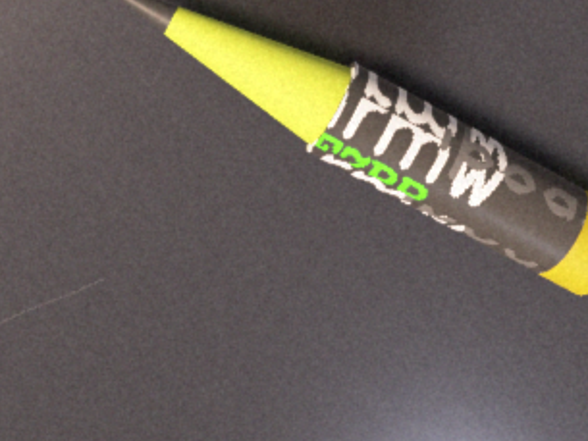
So is the marker at [411, 151] further from the camera than 0.36 m, would you say? Return a boolean. Answer: False
What distance separates the spot at [507, 422] from the camera? Tell me briefly. Answer: 0.207 m or so.
Checking: how far is the spot at [54, 195] from my camera right now? Tell me briefly. Answer: Depth: 0.188 m.
Estimate how far the spot at [405, 126] lies from the marker at [411, 151] in the physical scene. Tell me briefly. Answer: Approximately 0.004 m.
Tell me: the spot at [373, 380] or the spot at [405, 126], which is nearer the camera? Answer in a sentence. Answer: The spot at [405, 126] is in front.
